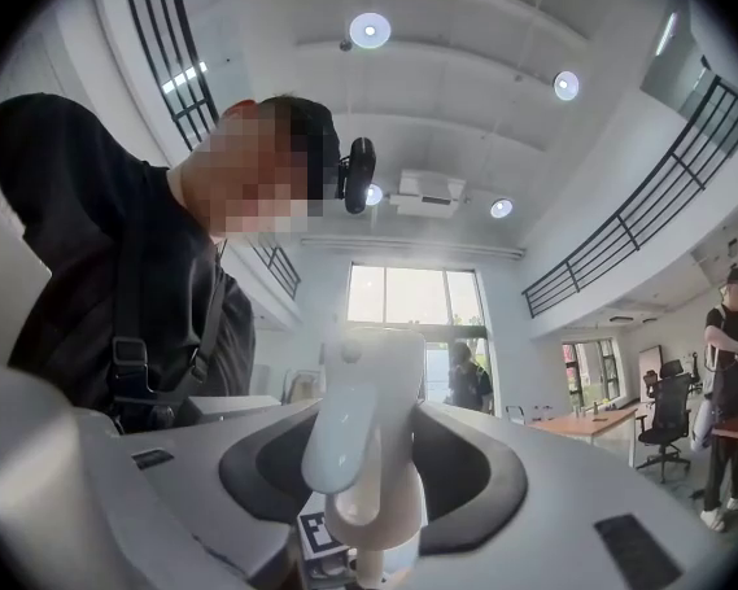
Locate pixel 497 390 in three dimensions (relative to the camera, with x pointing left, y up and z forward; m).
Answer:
(-3.150, -2.342, 3.977)

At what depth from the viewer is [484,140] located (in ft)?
11.614

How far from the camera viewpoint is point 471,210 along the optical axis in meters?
5.215

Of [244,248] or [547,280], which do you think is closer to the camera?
[244,248]

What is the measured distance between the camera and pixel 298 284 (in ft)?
17.107

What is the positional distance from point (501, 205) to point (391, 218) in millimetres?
3092

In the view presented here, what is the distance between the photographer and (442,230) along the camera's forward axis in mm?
5621

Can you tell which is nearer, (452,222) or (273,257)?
(273,257)

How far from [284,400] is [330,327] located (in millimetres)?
1971

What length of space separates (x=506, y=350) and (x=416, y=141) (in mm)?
5634

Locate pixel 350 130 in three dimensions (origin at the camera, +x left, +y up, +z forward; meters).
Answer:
(0.423, 3.755, 3.720)

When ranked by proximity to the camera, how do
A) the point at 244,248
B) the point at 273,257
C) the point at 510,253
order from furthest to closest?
1. the point at 510,253
2. the point at 273,257
3. the point at 244,248

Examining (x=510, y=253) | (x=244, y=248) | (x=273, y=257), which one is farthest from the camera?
(x=510, y=253)

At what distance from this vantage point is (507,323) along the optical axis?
185.42 inches

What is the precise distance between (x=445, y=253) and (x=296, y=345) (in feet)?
16.165

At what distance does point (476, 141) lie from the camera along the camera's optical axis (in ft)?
11.846

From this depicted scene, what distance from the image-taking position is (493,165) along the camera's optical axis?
156.22 inches

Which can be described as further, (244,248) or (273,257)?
(273,257)

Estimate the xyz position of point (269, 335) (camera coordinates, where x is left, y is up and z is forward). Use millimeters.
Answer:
(2522, -1002, 4582)

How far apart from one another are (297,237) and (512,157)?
6.097m

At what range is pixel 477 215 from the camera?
5.333m

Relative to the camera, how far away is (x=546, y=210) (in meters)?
4.015

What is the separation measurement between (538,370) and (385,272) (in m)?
5.155
